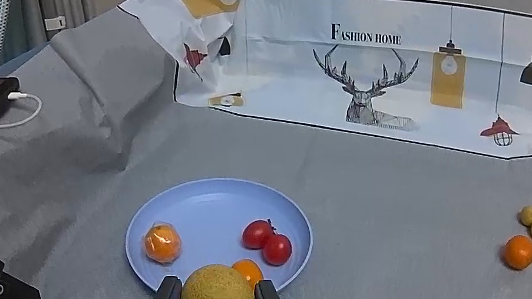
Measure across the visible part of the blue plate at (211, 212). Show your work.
Physical span: about 19.6 cm
Edge pixels: (126, 234), (311, 234)
Apparent span = 311 - 126 = 185 px
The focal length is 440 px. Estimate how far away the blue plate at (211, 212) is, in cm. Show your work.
Distance from the camera = focal length * physical span / apparent span = 440 * 19.6 / 185 = 46.6 cm
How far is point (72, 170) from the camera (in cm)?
51.5
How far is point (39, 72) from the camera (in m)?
0.499
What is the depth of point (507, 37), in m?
0.598
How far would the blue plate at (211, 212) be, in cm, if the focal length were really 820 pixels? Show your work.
Distance from the camera = focal length * physical span / apparent span = 820 * 19.6 / 185 = 86.9 cm
